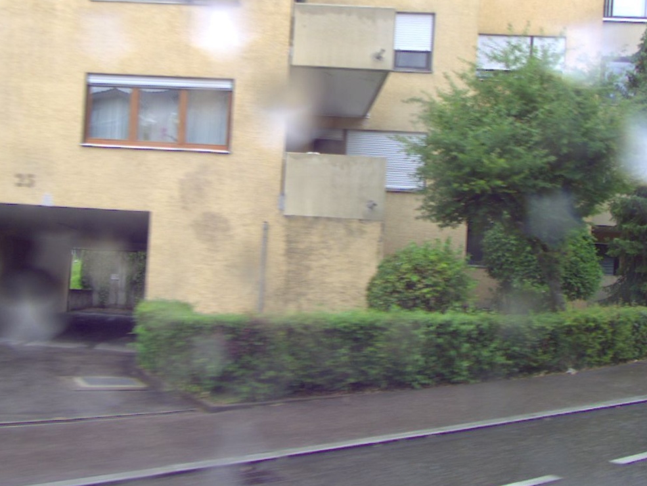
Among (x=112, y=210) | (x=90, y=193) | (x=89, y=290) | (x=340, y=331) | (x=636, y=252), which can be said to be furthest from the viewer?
(x=89, y=290)

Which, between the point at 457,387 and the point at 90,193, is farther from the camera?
the point at 90,193

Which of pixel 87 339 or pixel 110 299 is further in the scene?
pixel 110 299

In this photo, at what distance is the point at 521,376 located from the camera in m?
10.9

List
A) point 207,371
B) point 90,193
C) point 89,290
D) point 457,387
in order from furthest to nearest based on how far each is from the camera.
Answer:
point 89,290, point 90,193, point 457,387, point 207,371

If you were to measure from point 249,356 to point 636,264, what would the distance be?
14.5m

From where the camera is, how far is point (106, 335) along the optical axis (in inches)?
585

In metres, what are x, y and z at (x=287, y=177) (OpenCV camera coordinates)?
(-0.74, -1.21, 12.63)

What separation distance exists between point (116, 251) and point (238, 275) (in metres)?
20.2

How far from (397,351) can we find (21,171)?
8041 mm

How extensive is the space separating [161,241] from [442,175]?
17.6 feet

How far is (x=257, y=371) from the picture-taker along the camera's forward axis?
8.02 m

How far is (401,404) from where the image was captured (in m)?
9.28

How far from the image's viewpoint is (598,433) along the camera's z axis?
1224 centimetres

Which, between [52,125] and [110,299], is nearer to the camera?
[52,125]

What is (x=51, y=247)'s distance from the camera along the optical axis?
24433 millimetres

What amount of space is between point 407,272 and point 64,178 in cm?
677

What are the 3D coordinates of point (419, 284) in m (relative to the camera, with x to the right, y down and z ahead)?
(1.55, 0.67, 11.12)

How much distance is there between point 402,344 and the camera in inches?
367

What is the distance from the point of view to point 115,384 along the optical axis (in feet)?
27.7

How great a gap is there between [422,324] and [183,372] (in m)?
3.46

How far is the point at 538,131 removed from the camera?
1215cm

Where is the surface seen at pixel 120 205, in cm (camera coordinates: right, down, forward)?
(-397, -72, 1226)
